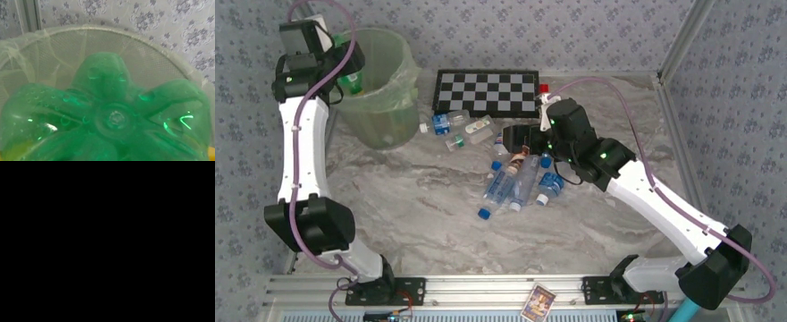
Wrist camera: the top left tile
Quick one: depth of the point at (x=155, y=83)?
It's roughly 28.9cm from the lens.

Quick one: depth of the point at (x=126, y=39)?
It's roughly 28.1cm from the lens.

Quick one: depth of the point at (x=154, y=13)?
It's roughly 37.5cm from the lens.

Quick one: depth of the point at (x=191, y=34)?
It's roughly 39.6cm from the lens.

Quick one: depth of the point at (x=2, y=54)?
It's roughly 20.6cm from the lens.

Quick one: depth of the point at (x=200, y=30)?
It's roughly 38.2cm from the lens.

